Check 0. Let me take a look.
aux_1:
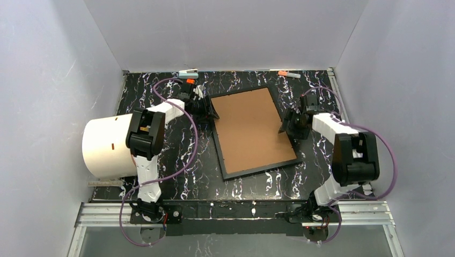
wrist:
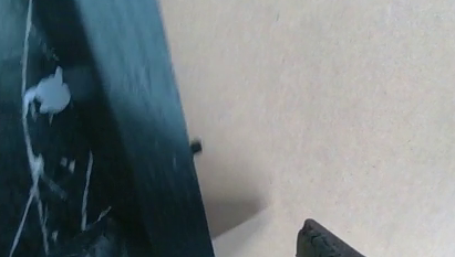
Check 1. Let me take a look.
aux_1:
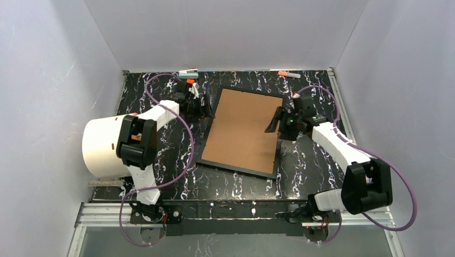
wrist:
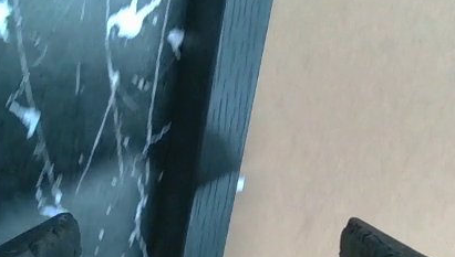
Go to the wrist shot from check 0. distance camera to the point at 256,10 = 14.8 centimetres
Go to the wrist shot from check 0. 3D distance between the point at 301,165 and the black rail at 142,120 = 8.5 centimetres
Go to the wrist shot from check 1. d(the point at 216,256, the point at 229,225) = 1.3 centimetres
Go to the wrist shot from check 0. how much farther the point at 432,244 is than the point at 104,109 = 18.1 centimetres
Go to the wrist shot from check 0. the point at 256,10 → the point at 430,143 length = 14.4 centimetres
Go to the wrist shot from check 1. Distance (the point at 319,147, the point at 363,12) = 5.6 centimetres
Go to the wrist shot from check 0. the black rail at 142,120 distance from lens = 12.2 centimetres
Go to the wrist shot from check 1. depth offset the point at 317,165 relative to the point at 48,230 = 7.7 centimetres
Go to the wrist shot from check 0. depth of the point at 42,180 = 12.6 centimetres
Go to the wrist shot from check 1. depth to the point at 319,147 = 19.9 centimetres
